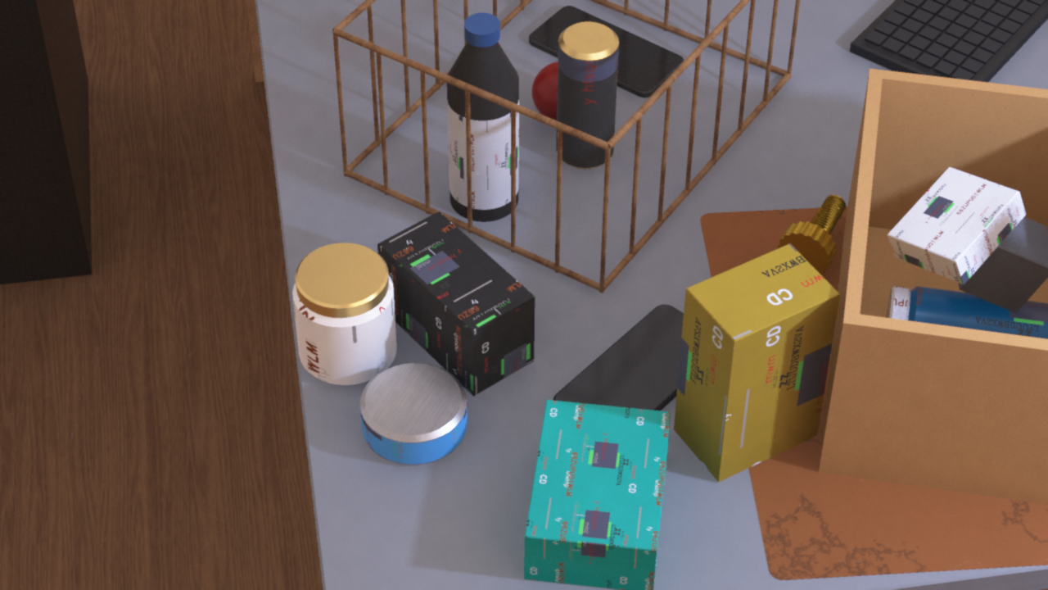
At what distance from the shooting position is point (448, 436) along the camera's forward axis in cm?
161.3

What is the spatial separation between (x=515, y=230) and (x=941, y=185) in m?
0.37

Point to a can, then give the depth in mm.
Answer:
[587, 90], 1804 mm

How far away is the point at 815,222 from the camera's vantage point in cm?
177.9

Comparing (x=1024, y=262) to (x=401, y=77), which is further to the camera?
(x=401, y=77)

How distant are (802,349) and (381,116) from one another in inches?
17.73

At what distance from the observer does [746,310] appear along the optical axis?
4.991 feet

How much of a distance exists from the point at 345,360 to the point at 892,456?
0.44 metres

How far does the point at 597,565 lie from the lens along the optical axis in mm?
1523

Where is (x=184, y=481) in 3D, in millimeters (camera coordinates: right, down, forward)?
(-434, 238, 2623)

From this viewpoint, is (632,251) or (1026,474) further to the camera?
(632,251)

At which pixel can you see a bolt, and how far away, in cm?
(816, 234), 174.9 cm

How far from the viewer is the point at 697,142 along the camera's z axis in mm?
1901

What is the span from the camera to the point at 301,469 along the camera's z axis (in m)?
2.64

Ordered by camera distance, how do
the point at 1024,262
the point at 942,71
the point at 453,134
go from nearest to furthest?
the point at 1024,262 < the point at 453,134 < the point at 942,71

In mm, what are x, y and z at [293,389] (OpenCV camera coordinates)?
(-308, 126, 2735)

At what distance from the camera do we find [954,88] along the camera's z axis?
1.70 m

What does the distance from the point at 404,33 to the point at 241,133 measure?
1288mm

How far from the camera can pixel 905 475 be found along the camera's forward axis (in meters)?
1.61
